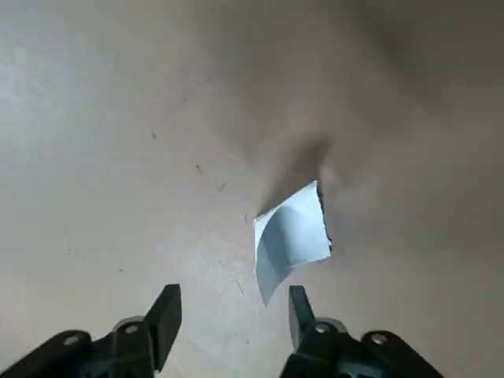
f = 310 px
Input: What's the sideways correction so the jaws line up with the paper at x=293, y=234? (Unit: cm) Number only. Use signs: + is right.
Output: +3.6
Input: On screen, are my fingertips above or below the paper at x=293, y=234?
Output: below
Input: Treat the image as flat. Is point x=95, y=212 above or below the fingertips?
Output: above
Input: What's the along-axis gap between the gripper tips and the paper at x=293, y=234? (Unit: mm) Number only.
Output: 55
